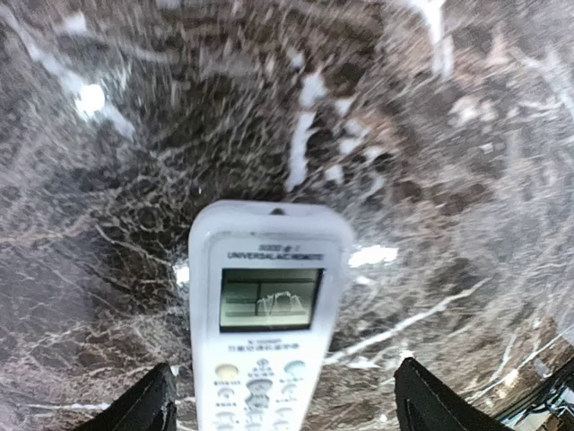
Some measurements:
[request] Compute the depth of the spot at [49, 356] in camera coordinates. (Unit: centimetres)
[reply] Its depth is about 10.6 centimetres.
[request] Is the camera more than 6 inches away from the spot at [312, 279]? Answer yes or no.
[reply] no
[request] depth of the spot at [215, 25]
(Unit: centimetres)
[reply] Somewhere near 7.8 centimetres.
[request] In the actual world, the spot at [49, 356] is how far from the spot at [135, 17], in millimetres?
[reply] 144 millimetres
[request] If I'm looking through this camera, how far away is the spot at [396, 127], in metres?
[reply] Somewhere near 0.101 metres.
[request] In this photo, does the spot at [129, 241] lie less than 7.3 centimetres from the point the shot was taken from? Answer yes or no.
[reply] no
